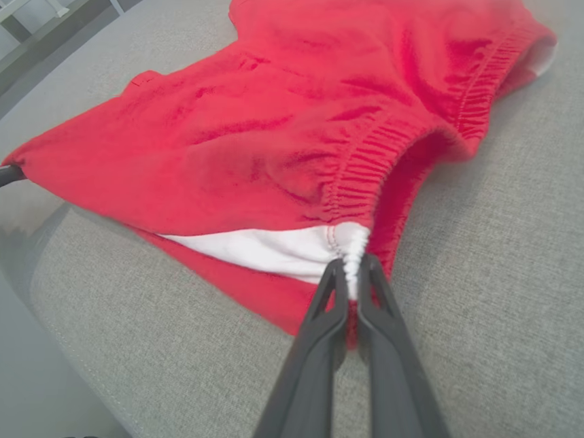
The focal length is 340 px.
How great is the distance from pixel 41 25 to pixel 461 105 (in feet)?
5.796

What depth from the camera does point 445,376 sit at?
12.0 cm

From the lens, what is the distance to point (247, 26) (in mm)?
282

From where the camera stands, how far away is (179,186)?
0.661ft

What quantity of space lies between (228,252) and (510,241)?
126mm

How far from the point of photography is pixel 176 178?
20.7 centimetres

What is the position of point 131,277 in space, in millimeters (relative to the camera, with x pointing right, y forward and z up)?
(-102, 233, -37)

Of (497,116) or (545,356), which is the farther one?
(497,116)

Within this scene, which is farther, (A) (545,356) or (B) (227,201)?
(B) (227,201)

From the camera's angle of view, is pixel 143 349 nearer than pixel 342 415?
No

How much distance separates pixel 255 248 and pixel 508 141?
137mm

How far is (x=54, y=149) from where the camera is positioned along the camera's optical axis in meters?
0.278

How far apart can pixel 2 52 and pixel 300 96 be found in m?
1.642

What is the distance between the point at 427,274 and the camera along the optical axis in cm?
13.9

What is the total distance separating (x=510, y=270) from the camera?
12.5 cm

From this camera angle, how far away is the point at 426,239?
0.483 ft

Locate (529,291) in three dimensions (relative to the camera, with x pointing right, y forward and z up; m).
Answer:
(0.093, 0.119, -0.029)

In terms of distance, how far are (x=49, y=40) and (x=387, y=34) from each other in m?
1.613

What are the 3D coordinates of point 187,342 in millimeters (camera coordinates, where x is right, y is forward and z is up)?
(-54, 189, -65)

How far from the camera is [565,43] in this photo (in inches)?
6.96

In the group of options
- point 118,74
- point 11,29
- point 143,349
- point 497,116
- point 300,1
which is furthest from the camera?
point 11,29

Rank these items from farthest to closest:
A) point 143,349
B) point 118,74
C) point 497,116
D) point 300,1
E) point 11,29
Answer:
1. point 11,29
2. point 118,74
3. point 300,1
4. point 143,349
5. point 497,116

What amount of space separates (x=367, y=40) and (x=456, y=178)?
0.334 ft
